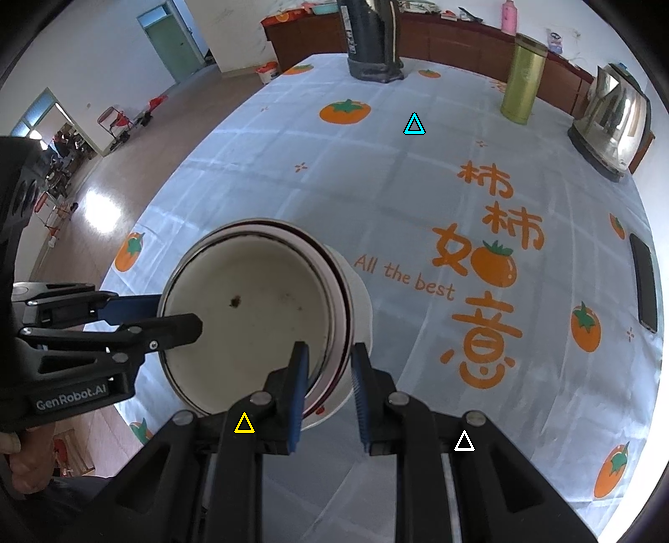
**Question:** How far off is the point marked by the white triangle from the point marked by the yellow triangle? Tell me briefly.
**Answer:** Straight line: 6.5 cm.

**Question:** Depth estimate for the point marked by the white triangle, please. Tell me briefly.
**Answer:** Approximately 5.7 cm.

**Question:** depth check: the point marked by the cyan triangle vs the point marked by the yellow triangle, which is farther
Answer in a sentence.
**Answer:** I think the point marked by the cyan triangle.

